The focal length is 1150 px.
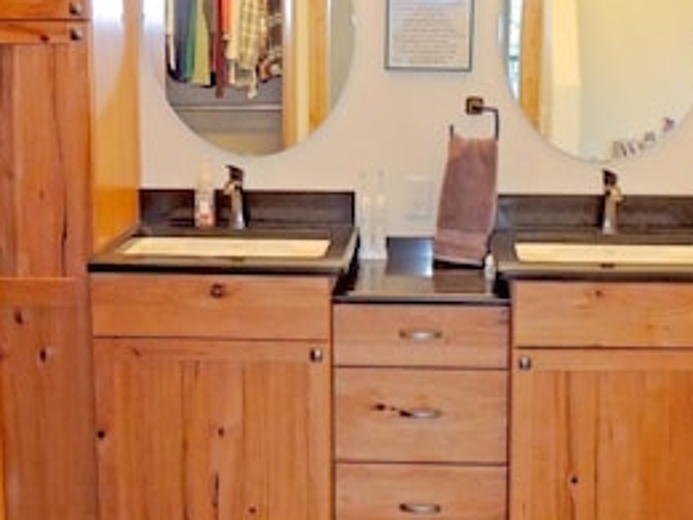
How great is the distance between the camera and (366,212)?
134 inches

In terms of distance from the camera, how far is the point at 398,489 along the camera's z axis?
3071 millimetres

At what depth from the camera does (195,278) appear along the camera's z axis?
300cm

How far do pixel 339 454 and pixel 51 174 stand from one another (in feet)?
3.49

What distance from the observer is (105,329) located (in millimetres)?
3048

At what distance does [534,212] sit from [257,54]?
95cm

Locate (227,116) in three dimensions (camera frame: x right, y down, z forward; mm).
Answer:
(-355, -433, 3437)

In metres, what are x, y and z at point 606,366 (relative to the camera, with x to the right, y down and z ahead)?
(0.66, 0.27, 2.94)

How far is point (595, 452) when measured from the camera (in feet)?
9.79

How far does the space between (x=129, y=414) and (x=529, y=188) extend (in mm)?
1333

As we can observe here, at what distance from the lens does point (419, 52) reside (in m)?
3.37

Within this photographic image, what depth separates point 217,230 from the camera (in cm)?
342

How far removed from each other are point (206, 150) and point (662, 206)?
138cm

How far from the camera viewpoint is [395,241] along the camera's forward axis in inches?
136

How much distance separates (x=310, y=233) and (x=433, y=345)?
0.61m

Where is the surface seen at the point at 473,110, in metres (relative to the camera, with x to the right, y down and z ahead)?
(0.37, -0.44, 3.35)

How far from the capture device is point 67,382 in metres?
3.16

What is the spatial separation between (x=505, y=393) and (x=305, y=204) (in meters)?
0.89
